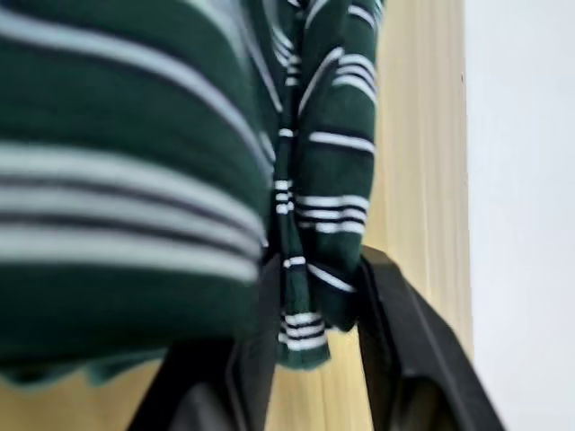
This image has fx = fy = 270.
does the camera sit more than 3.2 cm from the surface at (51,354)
Yes
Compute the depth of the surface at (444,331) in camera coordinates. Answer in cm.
6.3 cm or so.
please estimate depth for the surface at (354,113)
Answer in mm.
I'd say 84 mm.
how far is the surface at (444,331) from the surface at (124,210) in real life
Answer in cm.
approx 8.6 cm
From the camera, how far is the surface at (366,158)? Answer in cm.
About 8.1 cm from the camera.
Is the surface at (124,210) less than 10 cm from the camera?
Yes
